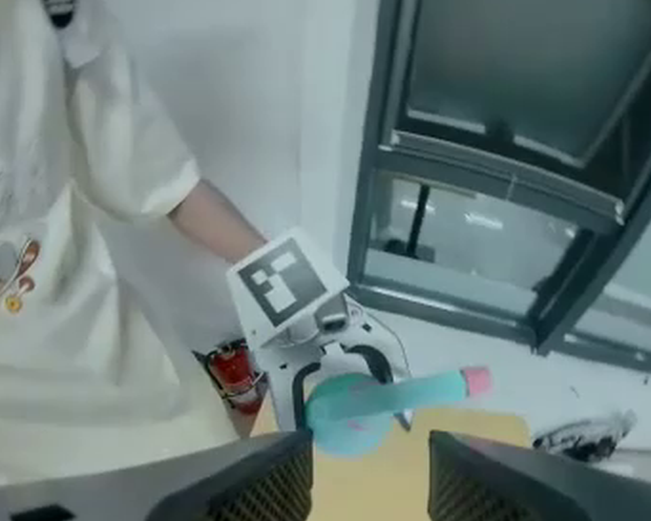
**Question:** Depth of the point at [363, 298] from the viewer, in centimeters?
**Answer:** 131.7 cm

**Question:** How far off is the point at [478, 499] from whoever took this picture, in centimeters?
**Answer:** 5.4 cm

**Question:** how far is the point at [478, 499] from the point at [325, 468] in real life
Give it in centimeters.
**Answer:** 52.6 cm

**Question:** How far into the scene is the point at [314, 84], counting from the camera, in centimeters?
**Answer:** 55.1 cm

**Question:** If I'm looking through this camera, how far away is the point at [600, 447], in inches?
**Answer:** 29.1 in

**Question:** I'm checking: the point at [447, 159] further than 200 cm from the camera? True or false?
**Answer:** False

